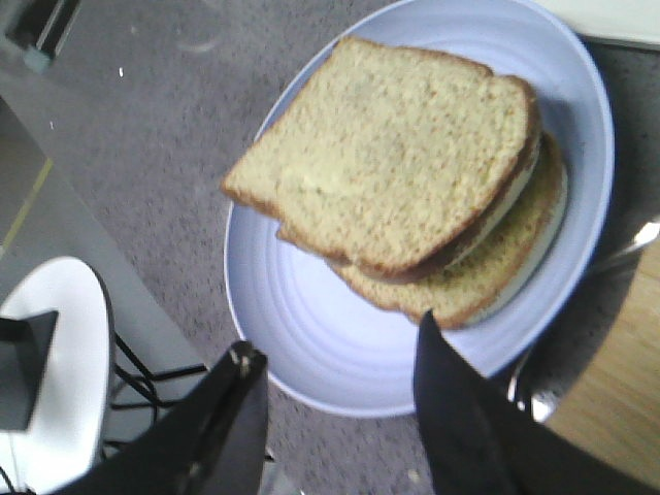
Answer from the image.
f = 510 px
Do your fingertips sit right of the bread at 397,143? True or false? false
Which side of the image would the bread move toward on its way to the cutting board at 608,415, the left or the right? right
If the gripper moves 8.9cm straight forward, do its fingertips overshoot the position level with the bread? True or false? false
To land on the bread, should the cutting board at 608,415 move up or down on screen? up
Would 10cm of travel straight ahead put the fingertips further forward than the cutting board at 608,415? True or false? true
